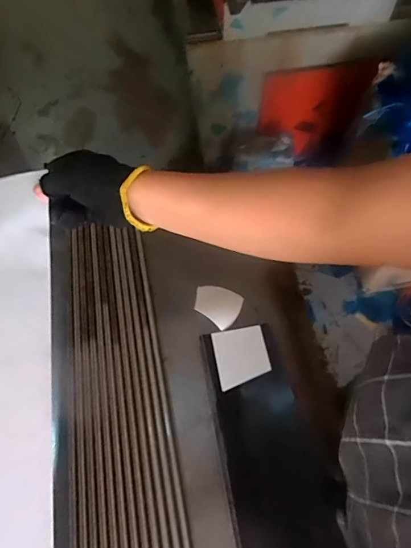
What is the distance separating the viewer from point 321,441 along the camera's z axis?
0.478 meters

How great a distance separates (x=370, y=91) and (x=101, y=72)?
1.298 meters

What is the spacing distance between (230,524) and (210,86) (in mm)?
1229

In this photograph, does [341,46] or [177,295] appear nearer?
[177,295]

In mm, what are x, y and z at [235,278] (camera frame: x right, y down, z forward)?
(41, 6, 568)

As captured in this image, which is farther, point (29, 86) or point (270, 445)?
point (29, 86)

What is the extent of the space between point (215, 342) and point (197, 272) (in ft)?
0.334

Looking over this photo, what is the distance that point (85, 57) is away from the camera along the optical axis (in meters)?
1.840

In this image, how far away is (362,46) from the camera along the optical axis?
1.169 meters

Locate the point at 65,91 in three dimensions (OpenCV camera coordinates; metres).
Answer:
(-0.651, -0.847, 1.928)

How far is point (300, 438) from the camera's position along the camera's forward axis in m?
0.482

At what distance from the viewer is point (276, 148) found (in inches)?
56.53

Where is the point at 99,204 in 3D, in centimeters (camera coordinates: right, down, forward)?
(-11.3, -7.4, 43.9)

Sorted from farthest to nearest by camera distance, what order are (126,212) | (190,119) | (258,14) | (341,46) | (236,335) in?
(190,119) → (341,46) → (258,14) → (236,335) → (126,212)

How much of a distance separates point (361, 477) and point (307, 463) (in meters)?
0.206

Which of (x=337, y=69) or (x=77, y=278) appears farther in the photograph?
(x=337, y=69)

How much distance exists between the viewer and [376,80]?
104.6 cm

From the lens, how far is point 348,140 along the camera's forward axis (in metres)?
1.158

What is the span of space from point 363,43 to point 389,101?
0.734 ft

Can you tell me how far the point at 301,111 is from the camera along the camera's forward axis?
4.703 ft

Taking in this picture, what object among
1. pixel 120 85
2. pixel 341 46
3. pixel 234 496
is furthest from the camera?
pixel 120 85

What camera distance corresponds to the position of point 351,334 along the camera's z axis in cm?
134.7

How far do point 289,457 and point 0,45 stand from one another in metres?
2.033
